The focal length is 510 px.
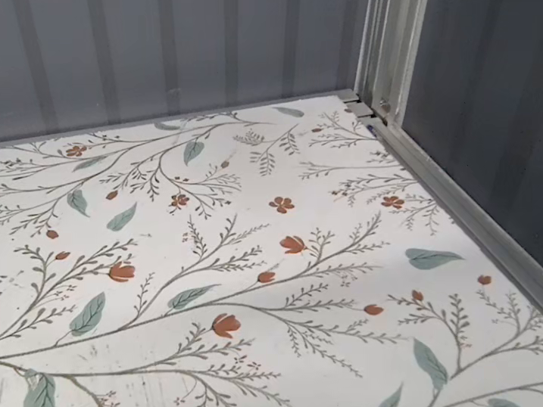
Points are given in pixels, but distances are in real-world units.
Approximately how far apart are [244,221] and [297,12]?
0.729 feet

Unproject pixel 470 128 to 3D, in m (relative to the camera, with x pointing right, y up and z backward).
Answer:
(0.153, 0.052, -0.431)

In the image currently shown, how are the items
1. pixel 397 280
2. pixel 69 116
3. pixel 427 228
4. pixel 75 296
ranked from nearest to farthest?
1. pixel 75 296
2. pixel 397 280
3. pixel 427 228
4. pixel 69 116

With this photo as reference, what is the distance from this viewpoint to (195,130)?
1.407ft

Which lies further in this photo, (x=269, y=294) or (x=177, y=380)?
(x=269, y=294)

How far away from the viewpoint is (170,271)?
0.29m

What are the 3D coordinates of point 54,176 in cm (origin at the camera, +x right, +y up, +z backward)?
(-16.4, 1.8, -37.0)

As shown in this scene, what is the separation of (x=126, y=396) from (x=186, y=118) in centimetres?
26.6

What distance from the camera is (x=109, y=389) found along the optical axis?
23.1cm

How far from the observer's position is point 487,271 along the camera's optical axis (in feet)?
1.00

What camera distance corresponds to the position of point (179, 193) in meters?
0.36

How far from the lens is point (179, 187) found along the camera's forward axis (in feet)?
1.19

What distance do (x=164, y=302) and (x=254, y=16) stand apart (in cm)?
28.1

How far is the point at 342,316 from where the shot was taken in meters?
0.27

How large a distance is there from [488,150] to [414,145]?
9.3 cm

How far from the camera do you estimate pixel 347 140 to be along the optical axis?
418 mm

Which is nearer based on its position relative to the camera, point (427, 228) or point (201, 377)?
point (201, 377)

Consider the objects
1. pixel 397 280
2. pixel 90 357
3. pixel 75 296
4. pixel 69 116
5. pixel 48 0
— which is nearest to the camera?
pixel 90 357

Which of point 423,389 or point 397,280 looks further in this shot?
point 397,280

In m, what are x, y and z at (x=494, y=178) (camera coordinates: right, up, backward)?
(0.165, 0.015, -0.410)

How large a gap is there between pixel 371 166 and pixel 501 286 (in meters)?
0.13

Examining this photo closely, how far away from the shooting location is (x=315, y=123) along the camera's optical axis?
0.44 meters

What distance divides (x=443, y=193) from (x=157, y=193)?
0.660 ft
